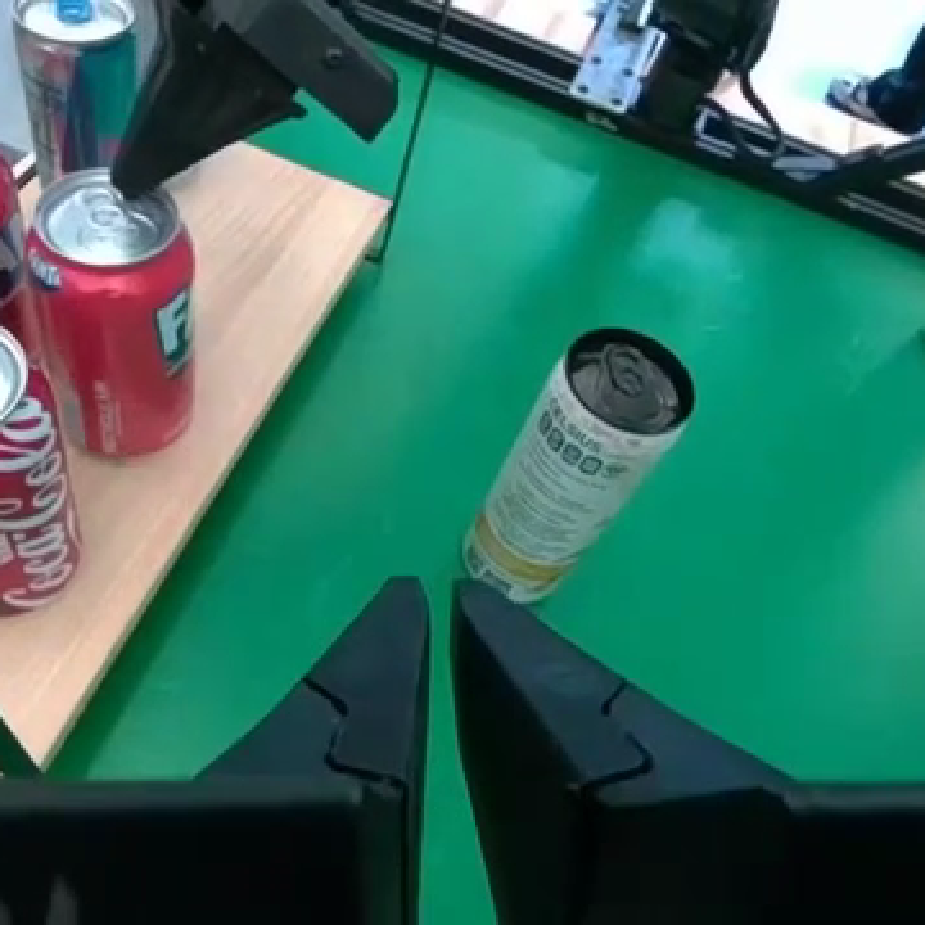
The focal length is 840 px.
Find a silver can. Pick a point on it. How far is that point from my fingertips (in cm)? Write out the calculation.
Where the fingertips would meet: at (436, 616), depth ≈ 11.0 cm
Silver can: at (612, 412), depth ≈ 32.0 cm
Ahead = object depth − fingertip depth = 32.0 − 11.0 = 21.0 cm
Right of the fingertips ≈ 8.7 cm
Down from the fingertips ≈ -4.1 cm
Straight-line distance = √(ahead² + right² + down²) = √(21.0² + 8.7² + (-4.1)²) = 23.1 cm
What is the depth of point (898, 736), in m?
0.434
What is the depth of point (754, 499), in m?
0.510
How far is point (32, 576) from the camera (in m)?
0.318
